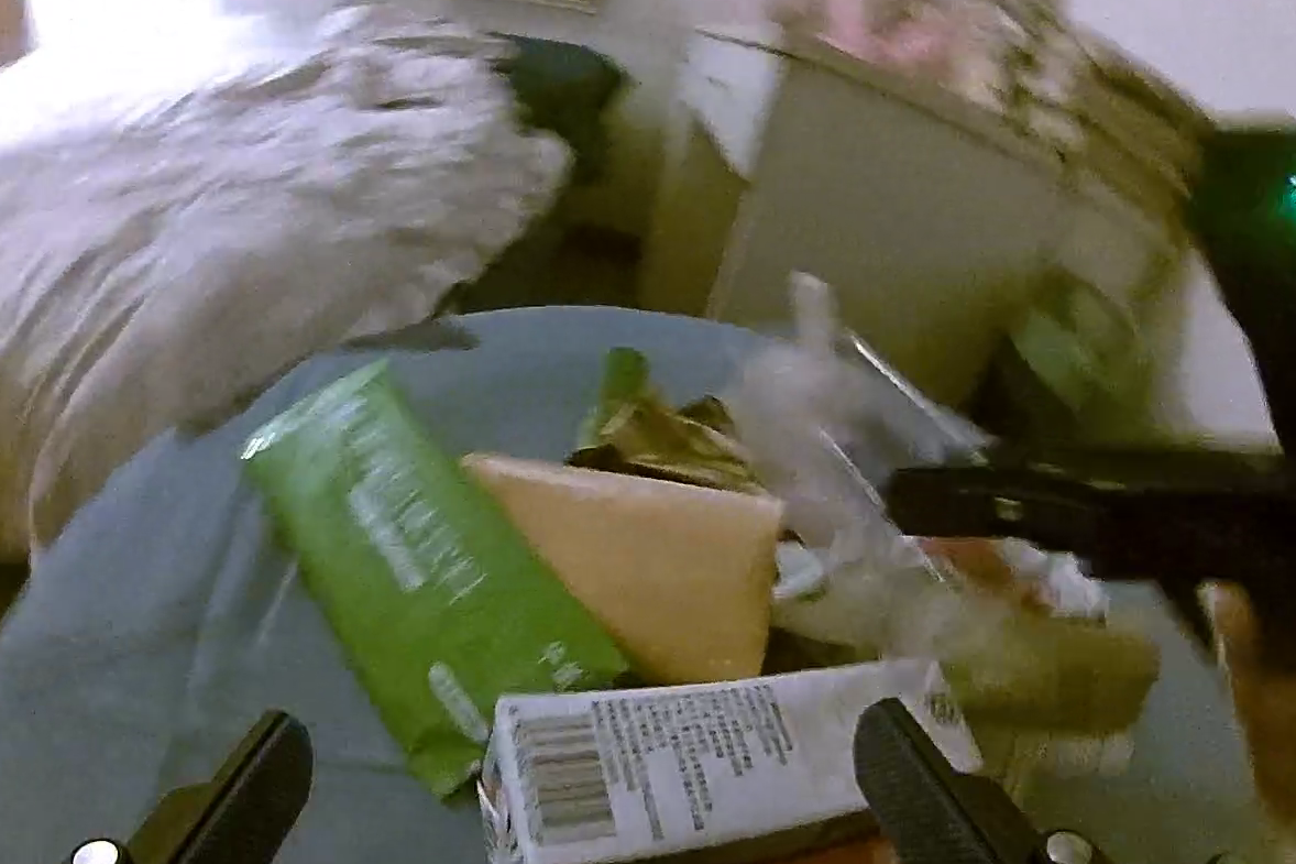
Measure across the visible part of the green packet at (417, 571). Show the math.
Physical size ≈ 6.0 cm
Edges: (333, 631), (503, 510)
Size in the image = sqrt((503 - 333)^2 + (631 - 510)^2) = 209 px
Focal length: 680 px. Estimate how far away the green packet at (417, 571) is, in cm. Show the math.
Distance = focal length * physical size / size in the image = 680 * 6.0 / 209 = 19.5 cm
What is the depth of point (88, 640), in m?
0.155
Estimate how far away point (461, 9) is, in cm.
142.4
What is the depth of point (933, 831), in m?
0.078
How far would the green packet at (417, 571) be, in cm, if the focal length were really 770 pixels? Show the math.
Distance = focal length * physical size / size in the image = 770 * 6.0 / 209 = 22.1 cm
